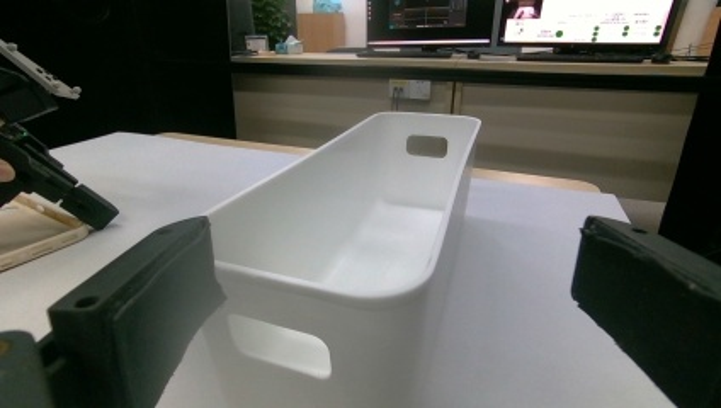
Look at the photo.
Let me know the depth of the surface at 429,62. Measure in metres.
1.33
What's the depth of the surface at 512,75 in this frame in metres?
1.07
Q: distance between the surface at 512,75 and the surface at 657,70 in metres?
0.37
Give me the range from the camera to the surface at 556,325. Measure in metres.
0.23
